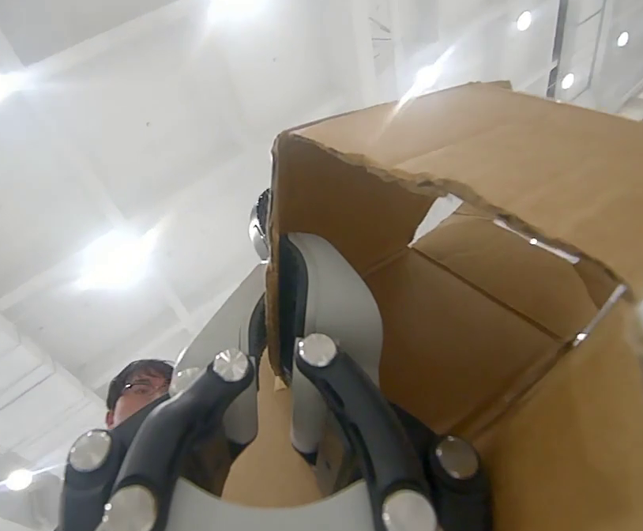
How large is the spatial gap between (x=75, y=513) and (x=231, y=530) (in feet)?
0.093

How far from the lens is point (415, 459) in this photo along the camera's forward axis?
6.7 centimetres

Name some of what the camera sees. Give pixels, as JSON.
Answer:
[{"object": "carton", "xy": [522, 303]}]

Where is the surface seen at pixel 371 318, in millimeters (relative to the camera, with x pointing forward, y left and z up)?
(98, -13, -13)

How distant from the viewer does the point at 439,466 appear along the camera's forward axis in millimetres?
70

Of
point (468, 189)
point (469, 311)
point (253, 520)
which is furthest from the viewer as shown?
point (469, 311)

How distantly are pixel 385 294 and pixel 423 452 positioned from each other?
0.115 meters

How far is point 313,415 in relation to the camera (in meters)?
0.087

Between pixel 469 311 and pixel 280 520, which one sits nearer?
pixel 280 520

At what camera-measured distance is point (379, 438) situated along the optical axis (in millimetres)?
70

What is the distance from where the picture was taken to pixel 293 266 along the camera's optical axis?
110mm

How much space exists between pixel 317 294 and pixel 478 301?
0.120 meters

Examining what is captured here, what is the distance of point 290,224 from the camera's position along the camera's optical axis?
12.8 cm

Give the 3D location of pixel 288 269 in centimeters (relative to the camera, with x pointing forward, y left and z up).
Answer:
(11.1, 0.8, -0.1)

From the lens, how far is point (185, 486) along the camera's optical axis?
6.2 cm

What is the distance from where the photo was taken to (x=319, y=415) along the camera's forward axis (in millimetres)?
86

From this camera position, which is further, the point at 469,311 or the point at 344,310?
the point at 469,311

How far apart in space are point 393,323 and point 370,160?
10.3 centimetres
